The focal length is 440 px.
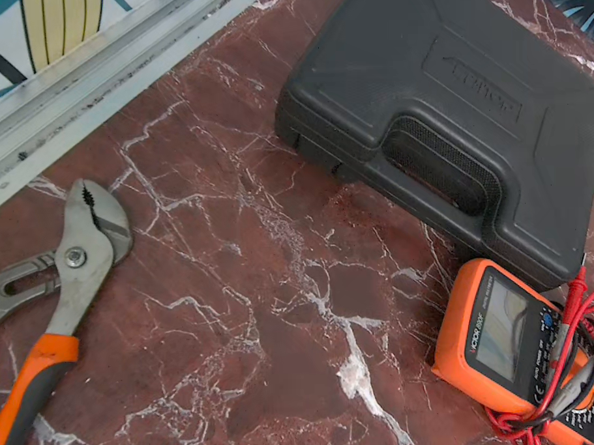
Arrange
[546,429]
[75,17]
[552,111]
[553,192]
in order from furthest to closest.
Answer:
[75,17] > [552,111] > [553,192] > [546,429]

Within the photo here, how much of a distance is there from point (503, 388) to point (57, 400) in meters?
0.248

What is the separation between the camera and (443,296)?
31.4 cm

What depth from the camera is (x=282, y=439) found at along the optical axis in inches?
10.33

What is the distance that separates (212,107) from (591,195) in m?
0.284

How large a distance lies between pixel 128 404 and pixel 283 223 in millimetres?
134

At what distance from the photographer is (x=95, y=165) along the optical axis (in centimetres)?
29.5

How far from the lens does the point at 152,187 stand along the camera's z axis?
0.978 ft

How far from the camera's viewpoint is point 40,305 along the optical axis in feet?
0.863

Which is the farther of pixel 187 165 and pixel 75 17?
pixel 75 17

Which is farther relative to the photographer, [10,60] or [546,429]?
[10,60]

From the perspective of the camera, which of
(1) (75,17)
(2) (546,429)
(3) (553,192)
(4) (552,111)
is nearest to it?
(2) (546,429)

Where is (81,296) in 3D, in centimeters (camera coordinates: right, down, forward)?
(-11.2, 3.7, 25.7)

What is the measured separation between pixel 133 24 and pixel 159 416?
0.940 ft

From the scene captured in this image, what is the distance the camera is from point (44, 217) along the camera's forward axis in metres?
0.279

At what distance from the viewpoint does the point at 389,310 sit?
0.302 metres

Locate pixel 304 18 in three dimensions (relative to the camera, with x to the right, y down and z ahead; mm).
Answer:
(10, -161, 373)

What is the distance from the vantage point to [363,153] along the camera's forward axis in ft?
0.917

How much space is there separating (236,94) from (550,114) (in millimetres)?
239

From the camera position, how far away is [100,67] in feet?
1.172

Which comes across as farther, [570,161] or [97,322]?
[570,161]

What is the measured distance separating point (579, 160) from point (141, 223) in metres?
0.310

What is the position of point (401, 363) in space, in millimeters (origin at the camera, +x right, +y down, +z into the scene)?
(73, 90, 291)
